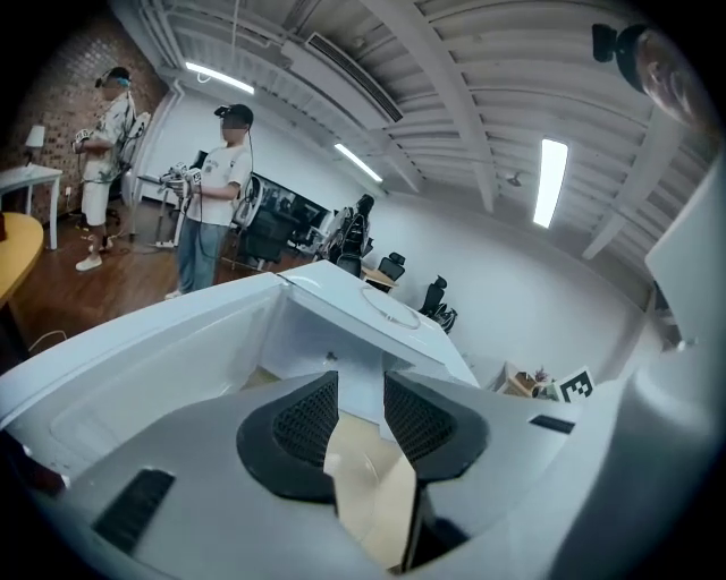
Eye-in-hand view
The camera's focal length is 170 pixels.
Q: Where along the depth axis is the spot at (484,280), counting from the camera, in metres? Just the number.
A: 2.43
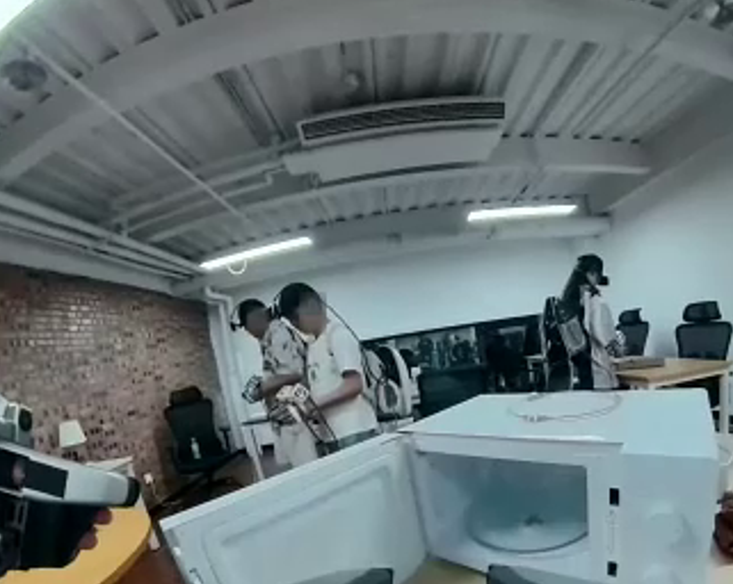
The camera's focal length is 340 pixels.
Q: Where along the depth axis is the spot at (695,459), counting from the camera, in metres? Just the number.
A: 0.19
